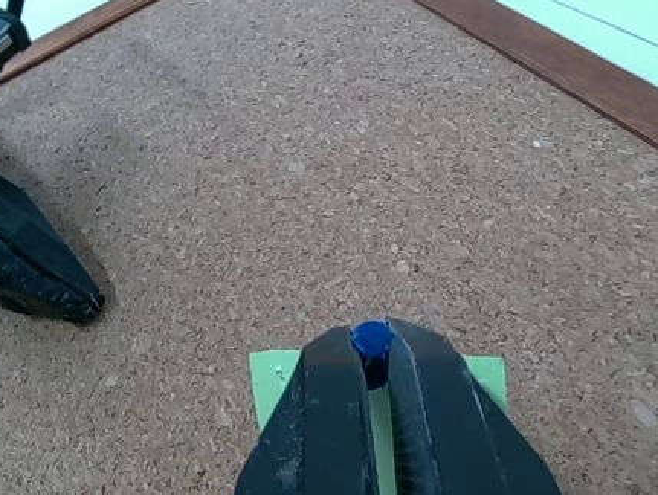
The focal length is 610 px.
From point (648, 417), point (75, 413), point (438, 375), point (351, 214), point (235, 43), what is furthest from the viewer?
point (235, 43)

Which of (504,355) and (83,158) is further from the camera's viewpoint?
(83,158)

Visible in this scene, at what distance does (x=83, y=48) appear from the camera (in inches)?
10.47

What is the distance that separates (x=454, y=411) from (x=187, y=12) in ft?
0.788

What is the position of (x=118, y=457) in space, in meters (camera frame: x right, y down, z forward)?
(-0.052, 0.052, 0.144)

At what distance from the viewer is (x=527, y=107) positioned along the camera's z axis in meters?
0.189

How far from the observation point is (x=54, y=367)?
6.50 inches

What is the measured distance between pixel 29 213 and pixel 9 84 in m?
0.122

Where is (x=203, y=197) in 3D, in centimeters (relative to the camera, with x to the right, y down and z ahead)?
(-4.0, -1.6, 19.4)

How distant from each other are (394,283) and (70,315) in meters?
0.091

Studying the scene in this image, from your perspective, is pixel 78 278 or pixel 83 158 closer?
pixel 78 278

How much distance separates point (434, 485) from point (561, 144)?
0.140 m

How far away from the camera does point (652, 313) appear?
14.1cm

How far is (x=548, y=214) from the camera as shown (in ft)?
0.536

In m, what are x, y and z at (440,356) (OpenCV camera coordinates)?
(0.015, 0.015, 0.083)

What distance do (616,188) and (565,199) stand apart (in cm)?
1.3

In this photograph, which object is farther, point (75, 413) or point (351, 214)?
point (351, 214)

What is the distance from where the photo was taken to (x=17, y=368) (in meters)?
0.167

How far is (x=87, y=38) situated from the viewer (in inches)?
10.66

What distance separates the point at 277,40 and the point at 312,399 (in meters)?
0.192

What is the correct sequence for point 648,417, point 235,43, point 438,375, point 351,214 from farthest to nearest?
1. point 235,43
2. point 351,214
3. point 648,417
4. point 438,375

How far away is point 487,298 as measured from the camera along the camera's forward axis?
15.2 centimetres

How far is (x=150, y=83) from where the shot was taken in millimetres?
238
